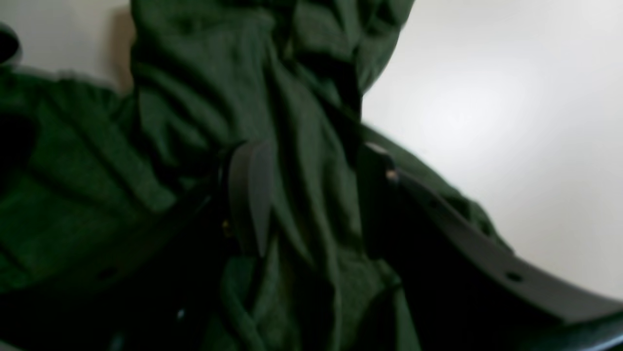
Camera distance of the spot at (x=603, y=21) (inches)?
9.5 in

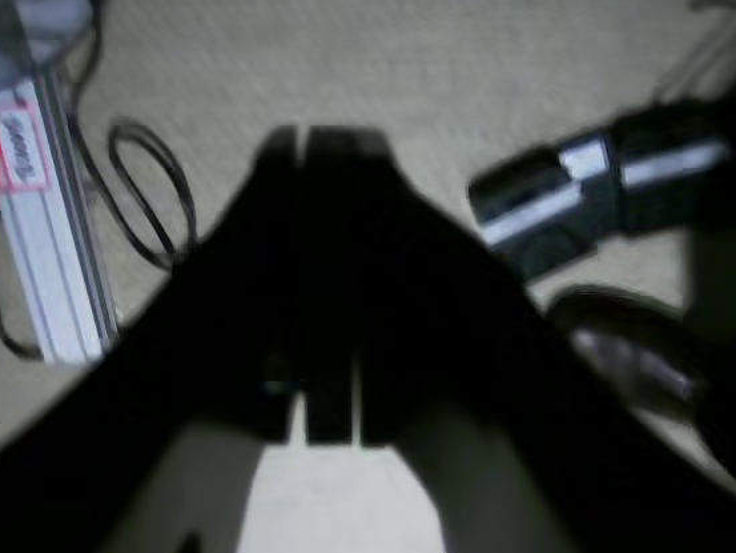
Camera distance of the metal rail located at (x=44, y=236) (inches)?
28.7 in

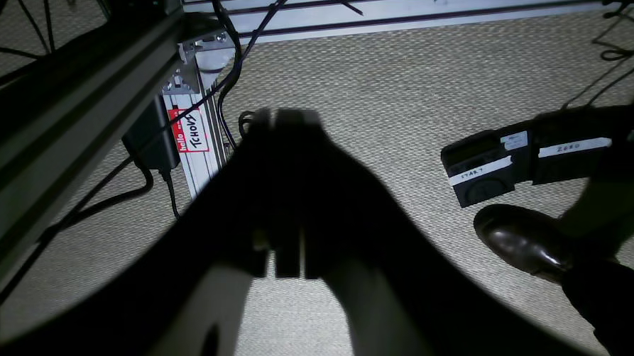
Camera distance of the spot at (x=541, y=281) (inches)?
35.0 in

